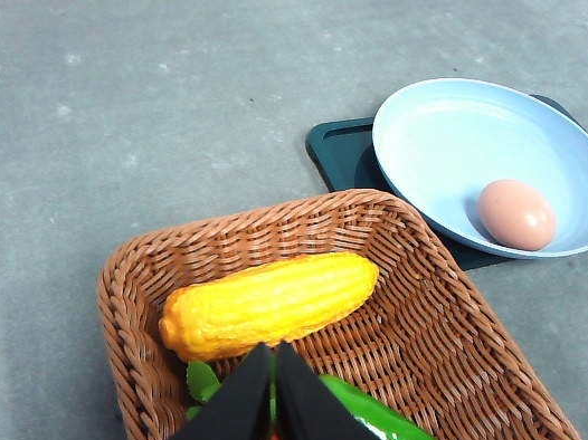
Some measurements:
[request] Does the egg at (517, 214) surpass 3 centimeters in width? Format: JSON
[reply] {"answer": true}
